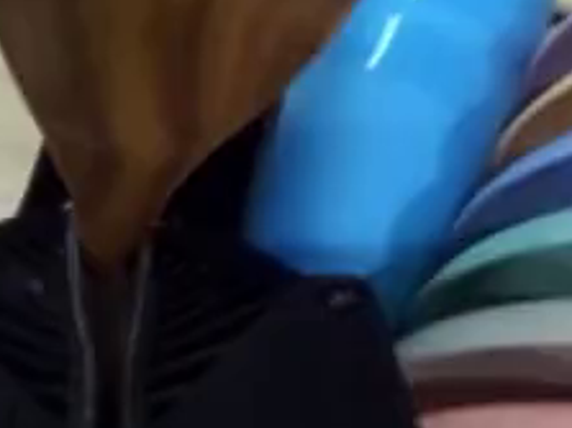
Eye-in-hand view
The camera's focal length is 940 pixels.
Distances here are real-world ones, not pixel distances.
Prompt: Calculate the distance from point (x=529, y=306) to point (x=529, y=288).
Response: 0.008 meters

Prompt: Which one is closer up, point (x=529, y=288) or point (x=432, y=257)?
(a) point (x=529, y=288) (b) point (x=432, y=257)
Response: (a)

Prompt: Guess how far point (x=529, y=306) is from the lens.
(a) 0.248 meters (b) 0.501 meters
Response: (a)

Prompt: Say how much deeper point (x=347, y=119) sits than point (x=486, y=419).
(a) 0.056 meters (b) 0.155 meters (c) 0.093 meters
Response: (a)

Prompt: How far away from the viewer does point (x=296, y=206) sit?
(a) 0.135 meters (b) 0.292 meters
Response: (b)

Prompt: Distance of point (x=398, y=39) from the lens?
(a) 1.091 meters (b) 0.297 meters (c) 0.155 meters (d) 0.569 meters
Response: (b)

